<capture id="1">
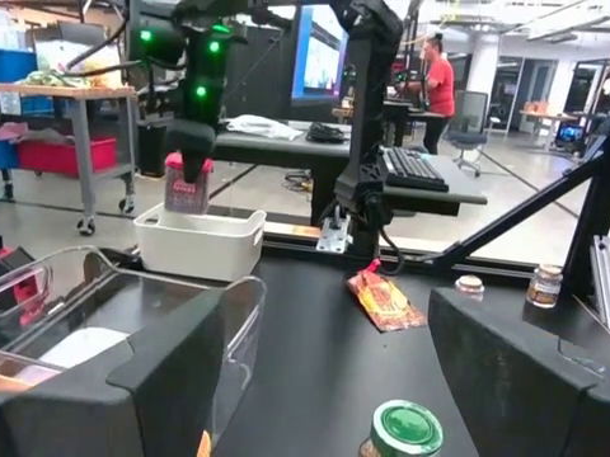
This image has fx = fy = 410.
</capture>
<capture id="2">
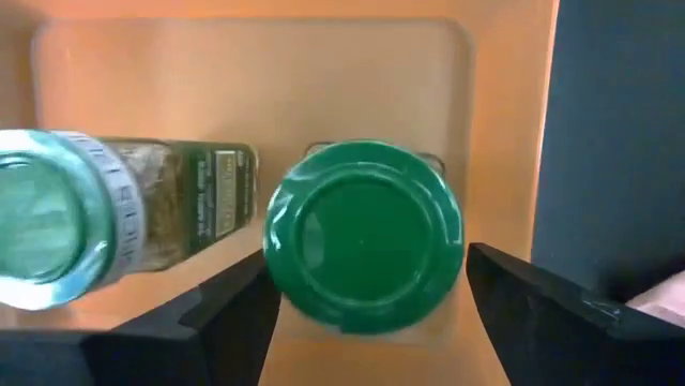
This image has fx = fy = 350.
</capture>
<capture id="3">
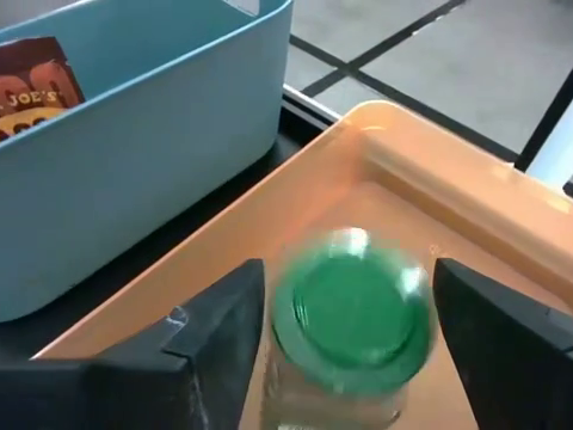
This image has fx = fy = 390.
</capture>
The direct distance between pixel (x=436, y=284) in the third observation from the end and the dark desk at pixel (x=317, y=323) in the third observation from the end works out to 0.25 m.
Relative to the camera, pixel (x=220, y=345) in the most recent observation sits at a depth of 0.07 m.
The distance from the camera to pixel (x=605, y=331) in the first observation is 0.60 m.
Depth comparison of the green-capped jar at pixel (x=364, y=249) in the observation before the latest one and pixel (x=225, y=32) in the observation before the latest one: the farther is pixel (x=225, y=32) in the observation before the latest one.
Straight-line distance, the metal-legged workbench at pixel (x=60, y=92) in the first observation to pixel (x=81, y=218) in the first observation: 1.04 m.
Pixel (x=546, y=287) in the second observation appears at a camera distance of 0.07 m.
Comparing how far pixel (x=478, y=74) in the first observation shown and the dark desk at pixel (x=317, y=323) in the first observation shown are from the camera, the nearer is the dark desk at pixel (x=317, y=323) in the first observation shown.
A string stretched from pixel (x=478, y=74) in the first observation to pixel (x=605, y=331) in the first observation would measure 5.02 m.
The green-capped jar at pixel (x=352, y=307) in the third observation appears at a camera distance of 0.10 m.
